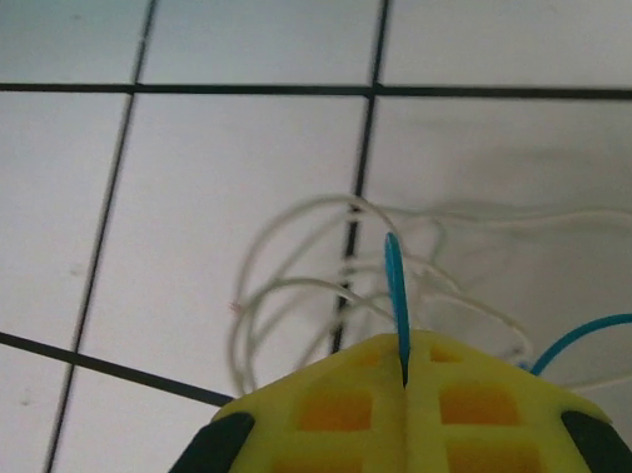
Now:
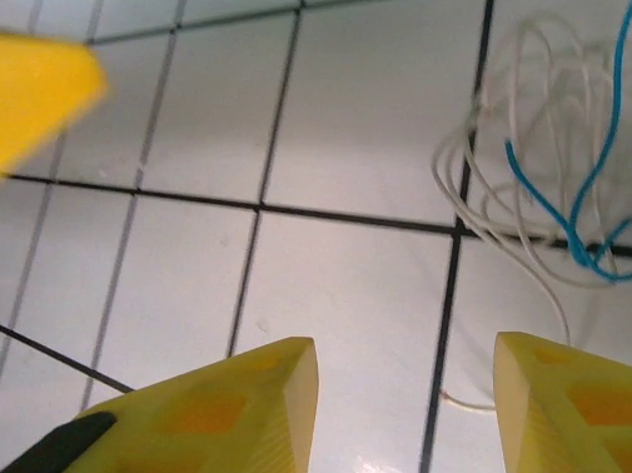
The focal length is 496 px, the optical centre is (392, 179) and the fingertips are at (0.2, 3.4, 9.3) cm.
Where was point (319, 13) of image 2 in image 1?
[158, 97]
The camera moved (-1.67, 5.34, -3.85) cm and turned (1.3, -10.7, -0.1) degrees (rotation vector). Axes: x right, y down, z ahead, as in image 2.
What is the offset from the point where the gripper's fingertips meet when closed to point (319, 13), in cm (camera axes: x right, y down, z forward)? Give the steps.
Match in image 1: (158, 97)
Lens distortion: small
Corrected for the turn = (158, 97) rotated by (-1.3, 10.7, 0.1) degrees = (264, 113)
Disparity in y = 113 - 13 = 100 px
Pixels from centre = 113 - 179 = -66 px
Depth = (focal length · move down - pixels from centre · move ahead) / disparity = (496 · 5.34 - (-66) · (-3.85)) / 100 = (2648.64 - 254.1) / 100 = 2394.54 / 100 = 23.9 cm
Right of the camera = (x - centre x) · depth / focal length = (319 - 392) · 23.9 / 496 = -3.5 cm
Down from the camera = (y - centre y) · depth / focal length = (13 - 179) · 23.9 / 496 = -8.0 cm
Offset = (right, down, depth) - fingertips = (-3.5, -8.0, 23.9) - (0.2, 3.4, 9.3) = (-3.7, -11.4, 14.6) cm
If I closed now, would that point be between the fingertips? no
